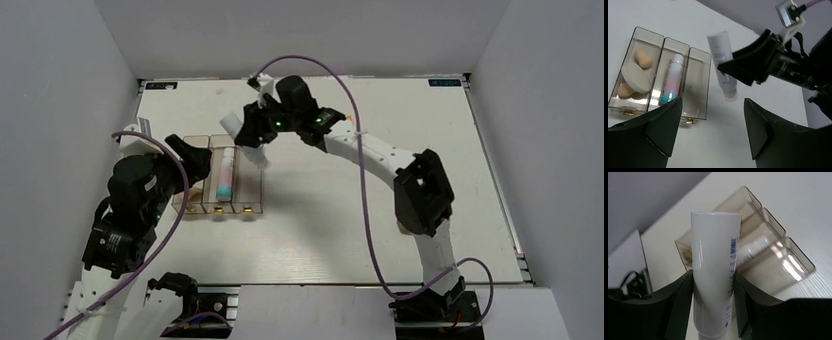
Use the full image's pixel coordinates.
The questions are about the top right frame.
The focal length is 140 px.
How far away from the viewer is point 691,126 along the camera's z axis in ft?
1.421

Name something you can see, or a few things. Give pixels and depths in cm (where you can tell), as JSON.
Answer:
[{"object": "puff", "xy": [635, 77], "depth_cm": 33.1}, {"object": "clear box", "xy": [699, 53]}, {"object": "teal-ended tube", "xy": [672, 79], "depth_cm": 39.8}]

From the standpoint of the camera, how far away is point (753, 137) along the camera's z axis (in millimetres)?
109

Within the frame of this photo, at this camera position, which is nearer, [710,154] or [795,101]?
[710,154]

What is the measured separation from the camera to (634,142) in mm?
67

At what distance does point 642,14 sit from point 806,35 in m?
0.837

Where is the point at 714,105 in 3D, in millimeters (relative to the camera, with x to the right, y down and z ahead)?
(-10, 72, 497)

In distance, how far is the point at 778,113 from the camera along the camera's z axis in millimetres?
664

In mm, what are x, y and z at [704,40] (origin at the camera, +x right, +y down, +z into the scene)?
(-51, -183, 558)

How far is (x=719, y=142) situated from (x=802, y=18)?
41.1 centimetres

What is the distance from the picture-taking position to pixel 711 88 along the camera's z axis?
20.07 inches

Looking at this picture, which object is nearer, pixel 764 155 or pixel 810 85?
pixel 764 155

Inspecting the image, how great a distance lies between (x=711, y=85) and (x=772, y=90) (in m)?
0.352

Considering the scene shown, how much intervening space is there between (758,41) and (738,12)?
469 mm

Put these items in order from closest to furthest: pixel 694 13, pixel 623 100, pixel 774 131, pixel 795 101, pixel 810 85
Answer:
pixel 774 131 → pixel 810 85 → pixel 623 100 → pixel 694 13 → pixel 795 101

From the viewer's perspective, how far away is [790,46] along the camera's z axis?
265 mm

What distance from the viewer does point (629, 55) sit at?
39.6 cm

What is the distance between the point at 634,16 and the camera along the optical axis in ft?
1.439
